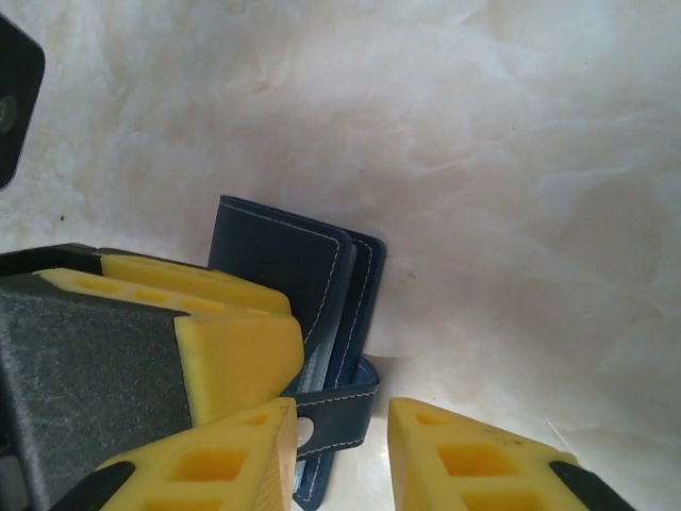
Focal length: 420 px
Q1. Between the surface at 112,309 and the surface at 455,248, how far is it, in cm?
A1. 9.2

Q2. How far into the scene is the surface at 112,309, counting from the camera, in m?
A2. 0.084

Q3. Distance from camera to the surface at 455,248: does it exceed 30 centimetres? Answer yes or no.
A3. No.

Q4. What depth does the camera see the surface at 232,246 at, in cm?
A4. 17.3

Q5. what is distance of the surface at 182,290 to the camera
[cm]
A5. 13.4

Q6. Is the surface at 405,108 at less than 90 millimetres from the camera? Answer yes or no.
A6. No.

